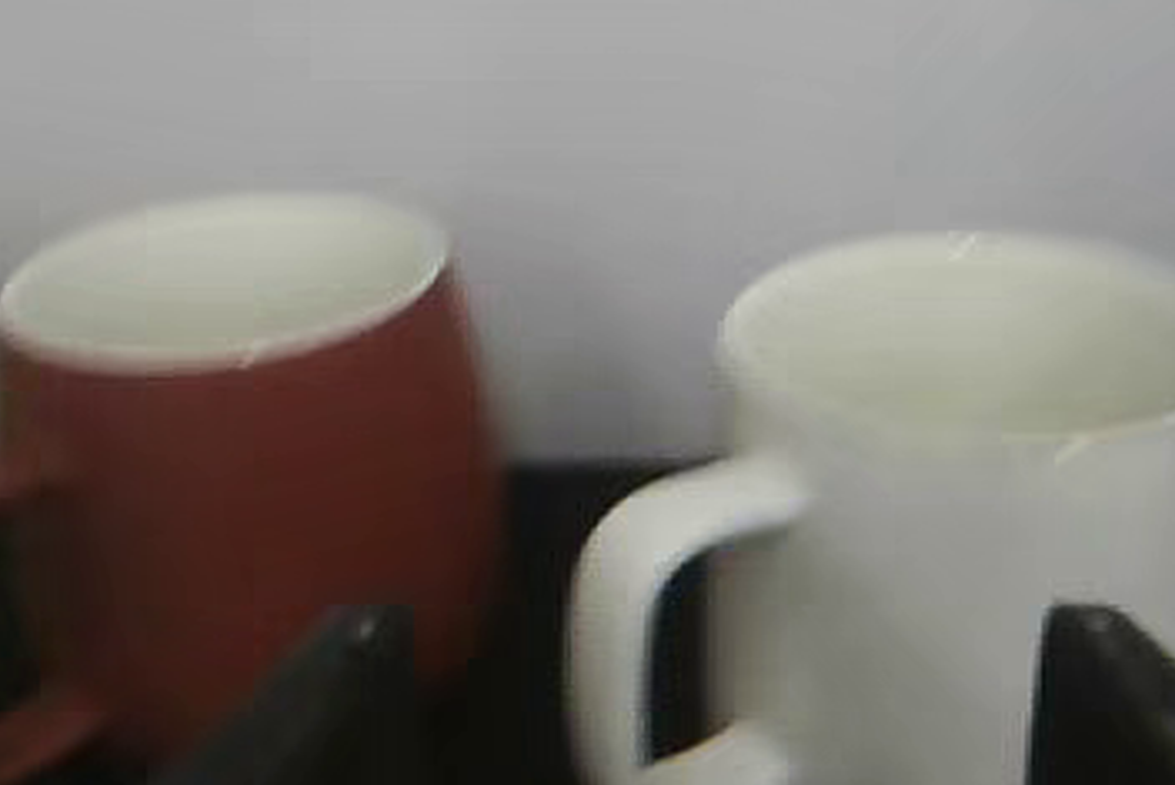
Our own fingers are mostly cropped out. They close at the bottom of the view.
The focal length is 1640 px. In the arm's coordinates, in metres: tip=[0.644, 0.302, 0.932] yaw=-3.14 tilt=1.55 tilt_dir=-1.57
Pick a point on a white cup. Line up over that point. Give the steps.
White cup: at (1016, 572)
Spot straight below the gripper: below the picture
Error right in the picture ≈ 0.042 m
Error up in the picture ≈ 0.090 m
Picture right, in the arm's axes = (cos(yaw), sin(yaw)) = (cos(-3.14), sin(-3.14)) = (-1.000, -0.002)
Picture up, in the arm's axes = (-sin(yaw), cos(yaw)) = (0.002, -1.000)
Move = error right × picture right + error up × picture up = 0.042 × (-1.000, -0.002) + 0.090 × (0.002, -1.000) = (-0.042, -0.090) m
New position = tip + move = (0.644, 0.302) + (-0.042, -0.090) = (0.602, 0.212) m
Distance to move = √((-0.042)² + (-0.090)²) = 0.099 m
Lined up before moving (within 0.02 m)? 0.099 ≥ 0.02, so no
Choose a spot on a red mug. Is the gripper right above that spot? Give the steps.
Red mug: at (228, 459)
Spot straight below the gripper: below the picture
Error right in the picture ≈ -0.075 m
Error up in the picture ≈ 0.136 m
Picture right, in the arm's axes = (cos(yaw), sin(yaw)) = (cos(-3.14), sin(-3.14)) = (-1.000, -0.002)
Picture up, in the arm's axes = (-sin(yaw), cos(yaw)) = (0.002, -1.000)
Move = error right × picture right + error up × picture up = -0.075 × (-1.000, -0.002) + 0.136 × (0.002, -1.000) = (0.075, -0.136) m
New position = tip + move = (0.644, 0.302) + (0.075, -0.136) = (0.719, 0.166) m
Distance to move = √(0.075² + (-0.136)²) = 0.155 m
Lined up (within 0.02 m)? 0.155 ≥ 0.02, so no
